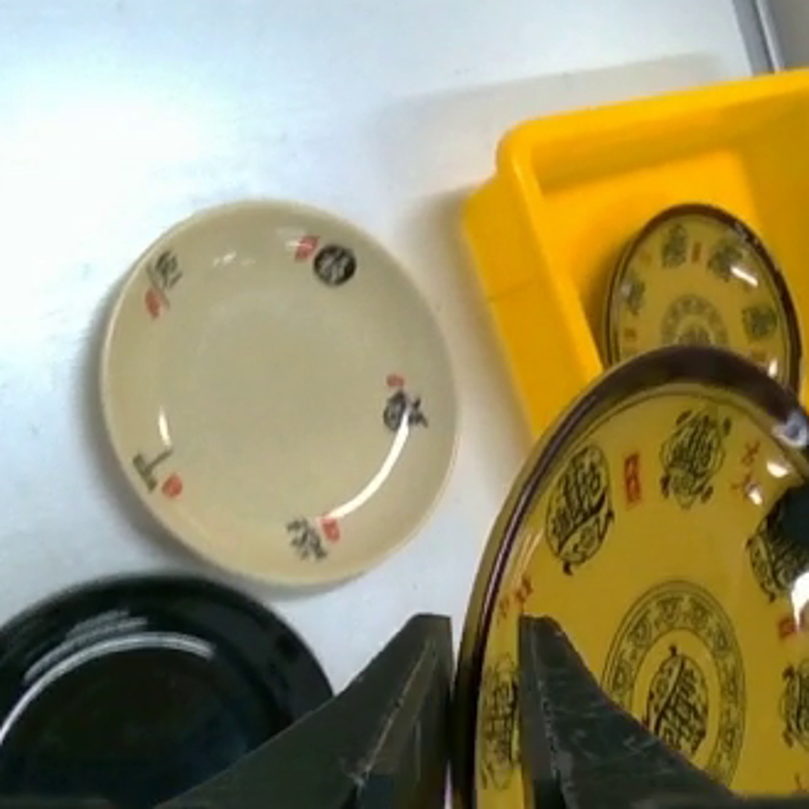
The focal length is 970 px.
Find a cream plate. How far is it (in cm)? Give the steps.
Location: (279, 397)
Opposite edges: (279, 202), (279, 581)
Apparent span = 581 - 202 = 379 px
Real span ≈ 15.1 cm
Depth = focal length · real span / apparent span = 970 · 15.1 / 379 = 38.6 cm
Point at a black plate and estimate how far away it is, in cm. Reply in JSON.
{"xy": [121, 692], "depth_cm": 34.1}
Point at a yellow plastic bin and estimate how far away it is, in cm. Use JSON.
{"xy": [748, 146], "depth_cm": 56.2}
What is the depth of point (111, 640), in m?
0.34
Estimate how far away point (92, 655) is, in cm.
33.3
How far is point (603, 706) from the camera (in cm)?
10.2
